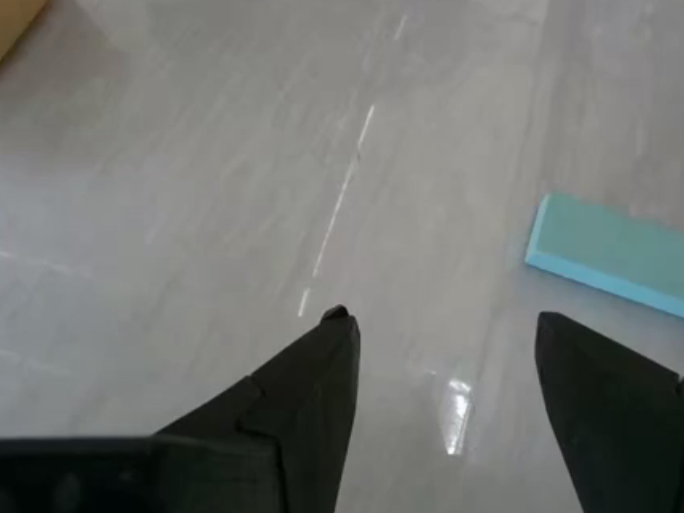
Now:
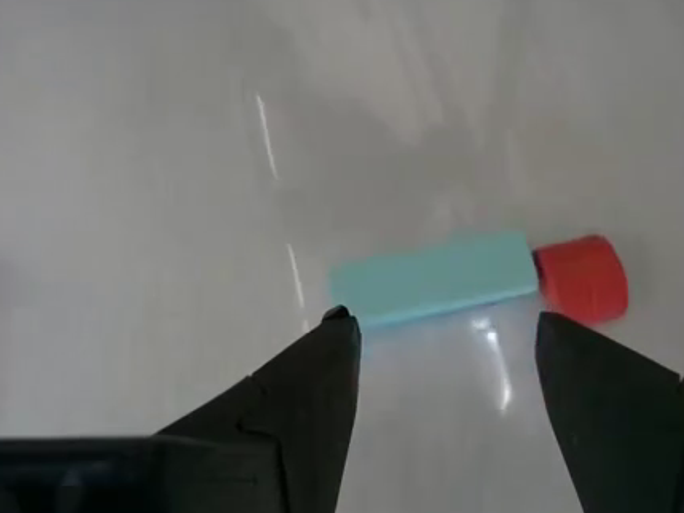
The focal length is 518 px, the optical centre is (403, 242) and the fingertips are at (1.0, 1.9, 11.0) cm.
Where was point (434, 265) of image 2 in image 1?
[653, 249]
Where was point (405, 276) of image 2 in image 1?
[619, 241]
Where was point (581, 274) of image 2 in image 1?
out of view
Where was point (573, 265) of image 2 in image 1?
out of view
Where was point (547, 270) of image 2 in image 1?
out of view
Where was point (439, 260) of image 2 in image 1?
[661, 247]
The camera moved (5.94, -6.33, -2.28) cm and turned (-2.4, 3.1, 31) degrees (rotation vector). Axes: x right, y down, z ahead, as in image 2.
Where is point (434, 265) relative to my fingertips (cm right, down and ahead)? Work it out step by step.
Match in image 1: (653, 249)
Lens distortion: small
With the camera's turn undone = (653, 249) rotated by (2.4, -3.1, -31) degrees = (585, 108)
Disparity in y = 108 − 265 = -157 px
Pixels from centre = 108 − 242 = -134 px
Depth = (focal length × move down − pixels from centre × move ahead) ÷ disparity = (518 × (-6.33) − (-134) × (-2.28)) ÷ (-157) = (-3278.94 − 305.52) ÷ (-157) = -3584.46 ÷ (-157) = 22.8 cm
Right of the camera = (x − centre x) × depth ÷ focal length = (434 − 403) × 22.8 ÷ 518 = 1.4 cm
Down from the camera = (y − centre y) × depth ÷ focal length = (265 − 242) × 22.8 ÷ 518 = 1.0 cm
Offset = (right, down, depth) − fingertips = (1.4, 1.0, 22.8) − (1.0, 1.9, 11.0) = (0.4, -0.9, 11.8) cm
Would closing now pinch that exact spot? no
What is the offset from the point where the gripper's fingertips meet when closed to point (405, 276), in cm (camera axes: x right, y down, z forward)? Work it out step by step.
Match in image 1: (619, 241)
Lens distortion: small
With the camera's turn undone = (619, 241) rotated by (2.4, -3.1, -31) degrees = (553, 118)
Disparity in y = 118 − 276 = -158 px
Pixels from centre = 118 − 242 = -124 px
Depth = (focal length × move down − pixels from centre × move ahead) ÷ disparity = (518 × (-6.33) − (-124) × (-2.28)) ÷ (-158) = (-3278.94 − 282.72) ÷ (-158) = -3561.66 ÷ (-158) = 22.5 cm
Right of the camera = (x − centre x) × depth ÷ focal length = (405 − 403) × 22.5 ÷ 518 = 0.1 cm
Down from the camera = (y − centre y) × depth ÷ focal length = (276 − 242) × 22.5 ÷ 518 = 1.5 cm
Offset = (right, down, depth) − fingertips = (0.1, 1.5, 22.5) − (1.0, 1.9, 11.0) = (-0.9, -0.4, 11.5) cm
Would closing now pinch that exact spot? no
